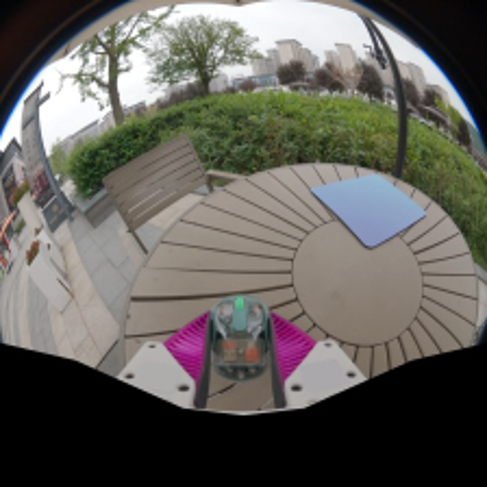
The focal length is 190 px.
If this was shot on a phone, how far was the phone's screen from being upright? around 44 degrees
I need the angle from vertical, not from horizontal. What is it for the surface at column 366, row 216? around 89 degrees
